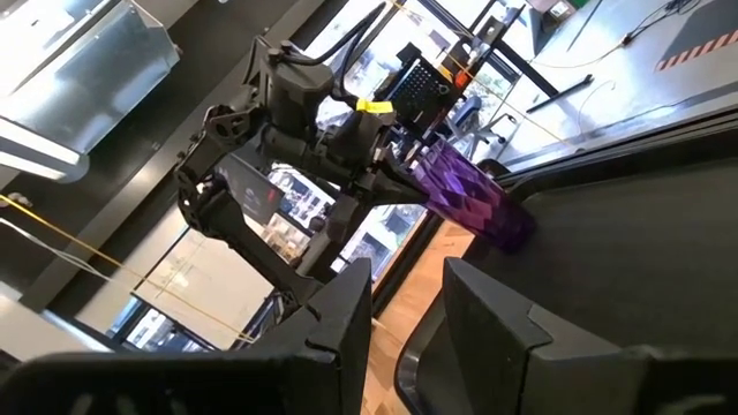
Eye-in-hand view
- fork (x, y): Not in this picture
- lens-to-pixel x=414, y=66 distance: 2.41 m
